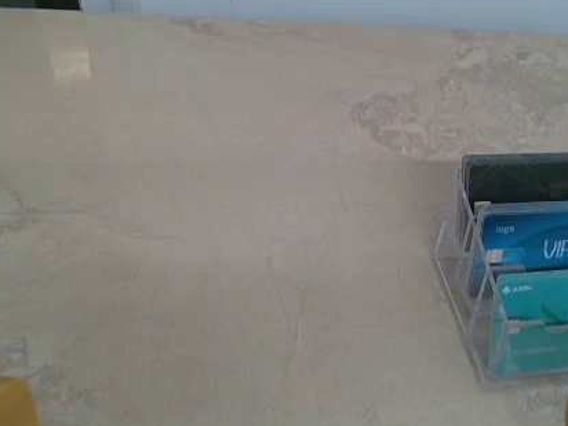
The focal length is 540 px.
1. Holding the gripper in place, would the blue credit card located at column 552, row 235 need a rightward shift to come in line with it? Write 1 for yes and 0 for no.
0
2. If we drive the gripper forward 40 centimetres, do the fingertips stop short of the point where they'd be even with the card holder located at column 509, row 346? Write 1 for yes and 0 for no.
0
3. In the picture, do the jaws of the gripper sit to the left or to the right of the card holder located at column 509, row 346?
left
